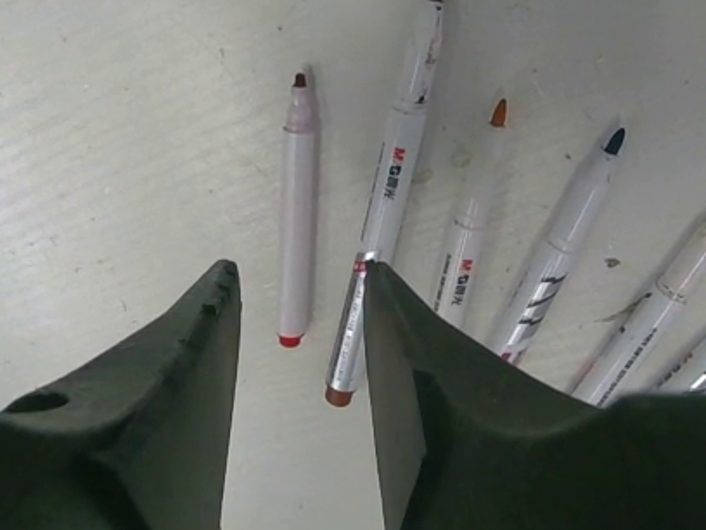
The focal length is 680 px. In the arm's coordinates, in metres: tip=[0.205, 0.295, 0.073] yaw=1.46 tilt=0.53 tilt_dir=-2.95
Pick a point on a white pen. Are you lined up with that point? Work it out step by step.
White pen: pixel (404, 129)
Where the gripper would land: (336, 189)
Offset right in the image ≈ 0.020 m
Offset up in the image ≈ 0.021 m
Image right, in the arm's axes = (cos(yaw), sin(yaw)) = (cos(1.46), sin(1.46)) = (0.111, 0.994)
Image up, in the arm's axes = (-sin(yaw), cos(yaw)) = (-0.994, 0.111)
Move = offset right × image right + offset up × image up = 0.020 × (0.111, 0.994) + 0.021 × (-0.994, 0.111) = (-0.019, 0.022) m
Target = tip + move = (0.205, 0.295) + (-0.019, 0.022) = (0.186, 0.317) m
Distance to move = √((-0.019)² + 0.022²) = 0.029 m
Lined up (within 0.02 m)? 0.029 ≥ 0.02, so no
